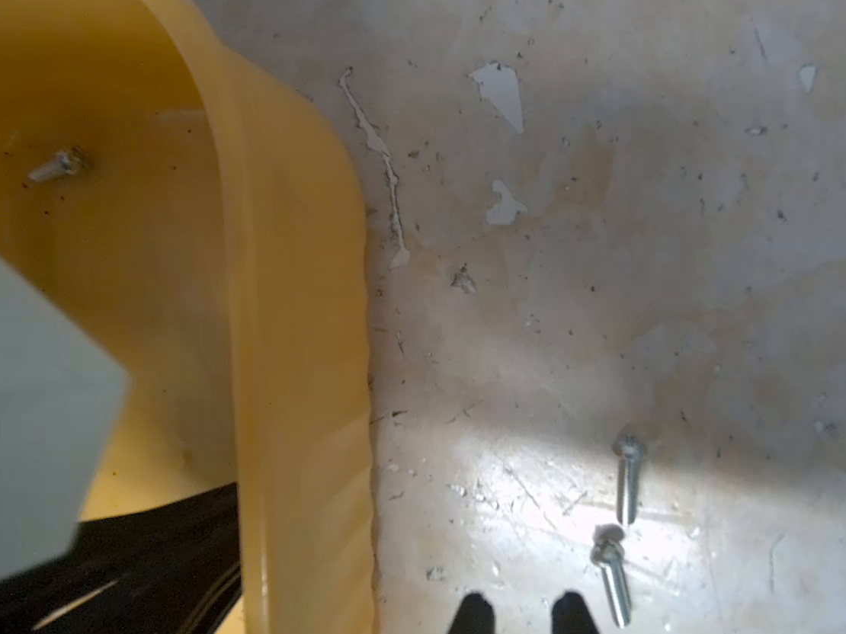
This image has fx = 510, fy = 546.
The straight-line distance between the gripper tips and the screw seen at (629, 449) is six centimetres.
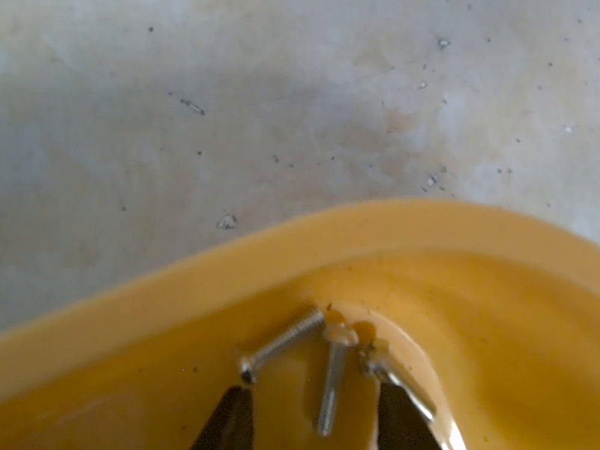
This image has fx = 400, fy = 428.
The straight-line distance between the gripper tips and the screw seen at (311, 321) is two centimetres.
